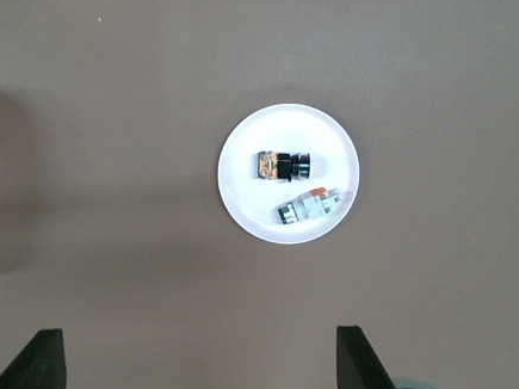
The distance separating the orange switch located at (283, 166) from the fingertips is 44.5 centimetres.
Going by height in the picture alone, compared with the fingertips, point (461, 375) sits lower.
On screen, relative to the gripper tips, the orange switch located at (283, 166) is higher.
